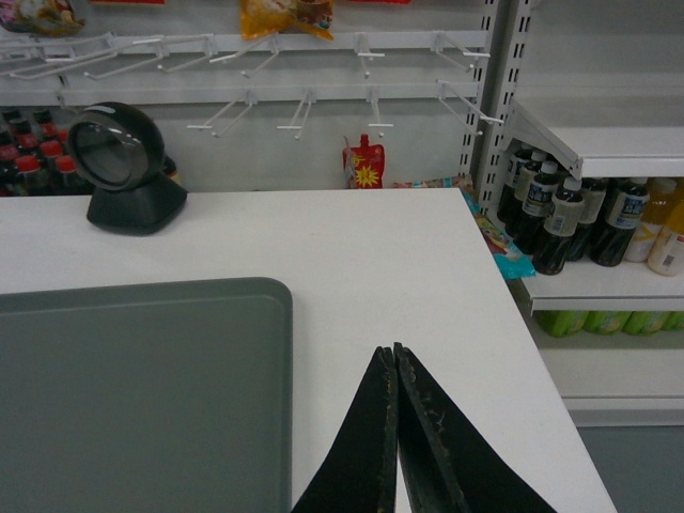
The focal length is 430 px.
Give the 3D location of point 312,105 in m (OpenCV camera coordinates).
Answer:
(-0.075, -0.346, 0.916)

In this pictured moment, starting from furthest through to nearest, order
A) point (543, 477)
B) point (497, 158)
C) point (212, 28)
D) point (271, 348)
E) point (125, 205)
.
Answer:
point (497, 158)
point (212, 28)
point (125, 205)
point (271, 348)
point (543, 477)

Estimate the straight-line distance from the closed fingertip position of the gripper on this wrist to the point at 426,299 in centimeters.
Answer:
30.4

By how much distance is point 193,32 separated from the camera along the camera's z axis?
32.04 inches

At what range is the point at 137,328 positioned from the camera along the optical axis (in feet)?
1.190

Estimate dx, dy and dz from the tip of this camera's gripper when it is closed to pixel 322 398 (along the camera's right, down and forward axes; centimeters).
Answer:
(-2.7, 7.3, 20.9)

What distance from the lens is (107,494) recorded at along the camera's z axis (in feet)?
0.842

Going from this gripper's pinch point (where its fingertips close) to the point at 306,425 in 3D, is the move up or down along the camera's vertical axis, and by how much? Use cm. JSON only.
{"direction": "down", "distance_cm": 8.7}

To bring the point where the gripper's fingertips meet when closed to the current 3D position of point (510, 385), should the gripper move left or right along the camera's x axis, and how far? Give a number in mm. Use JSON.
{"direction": "right", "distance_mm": 115}

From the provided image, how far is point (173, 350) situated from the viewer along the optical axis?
343 mm

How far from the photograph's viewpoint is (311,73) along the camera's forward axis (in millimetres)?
869

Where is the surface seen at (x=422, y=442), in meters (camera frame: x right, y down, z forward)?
(0.013, 0.031, 0.074)

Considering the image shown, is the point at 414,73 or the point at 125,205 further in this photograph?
the point at 414,73

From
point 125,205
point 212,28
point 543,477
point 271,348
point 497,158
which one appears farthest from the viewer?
point 497,158

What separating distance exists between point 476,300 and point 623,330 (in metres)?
0.903

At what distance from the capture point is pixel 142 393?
0.312m

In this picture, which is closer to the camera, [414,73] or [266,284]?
[266,284]

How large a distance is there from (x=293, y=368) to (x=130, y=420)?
0.117 m

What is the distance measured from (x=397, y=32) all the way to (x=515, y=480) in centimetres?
90.7

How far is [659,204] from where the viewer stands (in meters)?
0.854

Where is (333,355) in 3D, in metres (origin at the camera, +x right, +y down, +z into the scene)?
(-0.011, 0.072, 0.343)

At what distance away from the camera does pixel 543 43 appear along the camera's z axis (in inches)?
33.93

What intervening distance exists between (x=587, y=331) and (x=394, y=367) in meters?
1.169

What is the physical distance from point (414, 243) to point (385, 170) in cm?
58.2

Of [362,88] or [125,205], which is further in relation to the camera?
[362,88]

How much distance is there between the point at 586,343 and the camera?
3.477ft

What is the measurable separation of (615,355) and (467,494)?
1.173 m
